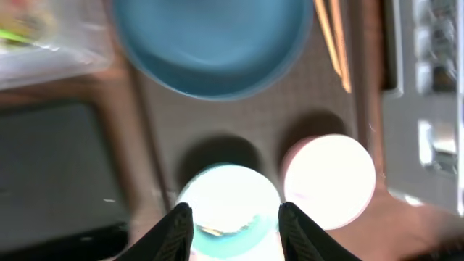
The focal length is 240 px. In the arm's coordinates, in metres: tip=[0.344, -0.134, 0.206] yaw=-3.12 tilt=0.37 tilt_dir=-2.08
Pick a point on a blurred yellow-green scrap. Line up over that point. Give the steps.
Blurred yellow-green scrap: at (22, 32)
Going straight down, the gripper lands at: (201, 135)
Offset right in the picture: about -0.149 m
Offset up in the picture: about 0.098 m
Picture right, in the arm's axes = (cos(yaw), sin(yaw)) = (cos(-3.12), sin(-3.12)) = (-1.000, -0.022)
Picture up, in the arm's axes = (-sin(yaw), cos(yaw)) = (0.022, -1.000)
Move = offset right * picture right + offset up * picture up = -0.149 * (-1.000, -0.022) + 0.098 * (0.022, -1.000) = (0.151, -0.095) m
Target = tip + move = (0.344, -0.134) + (0.151, -0.095) = (0.495, -0.229) m
Distance to move = sqrt(0.151^2 + (-0.095)^2) = 0.178 m
Lined up already (within 0.02 m)? 0.178 >= 0.02, so no
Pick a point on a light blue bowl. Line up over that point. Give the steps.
Light blue bowl: at (228, 199)
Going straight down, the gripper lands at: (201, 135)
Offset right in the picture: about 0.034 m
Offset up in the picture: about -0.084 m
Picture right, in the arm's axes = (cos(yaw), sin(yaw)) = (cos(-3.12), sin(-3.12)) = (-1.000, -0.022)
Picture up, in the arm's axes = (-sin(yaw), cos(yaw)) = (0.022, -1.000)
Move = offset right * picture right + offset up * picture up = 0.034 * (-1.000, -0.022) + (-0.084) * (0.022, -1.000) = (-0.036, 0.083) m
Target = tip + move = (0.344, -0.134) + (-0.036, 0.083) = (0.308, -0.051) m
Distance to move = sqrt((-0.036)^2 + 0.083^2) = 0.090 m
Lined up already (within 0.02 m)? 0.090 >= 0.02, so no
